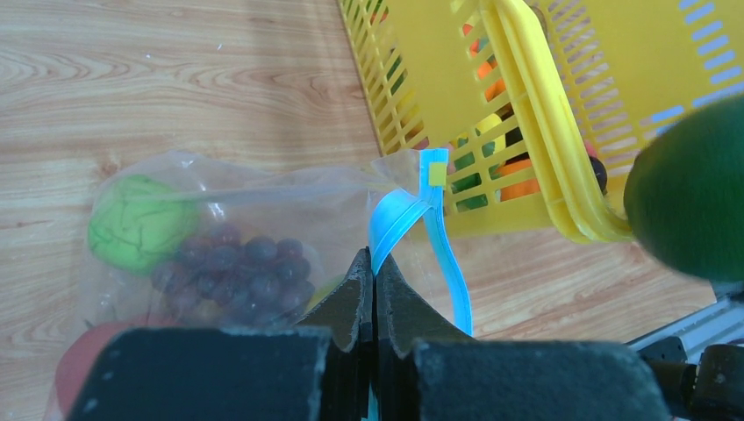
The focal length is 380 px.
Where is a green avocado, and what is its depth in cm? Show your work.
Location: (683, 199)
Edge pixels: (683, 117), (683, 272)
Span in pixels = 272 - 117 = 155 px
Real span ≈ 5.4 cm
Distance = focal length · real span / span in pixels = 380 · 5.4 / 155 = 13.2 cm
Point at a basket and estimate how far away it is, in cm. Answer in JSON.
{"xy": [487, 94], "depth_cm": 23.9}
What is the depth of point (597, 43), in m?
0.44
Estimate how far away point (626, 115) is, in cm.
42.2
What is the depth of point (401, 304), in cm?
9.3
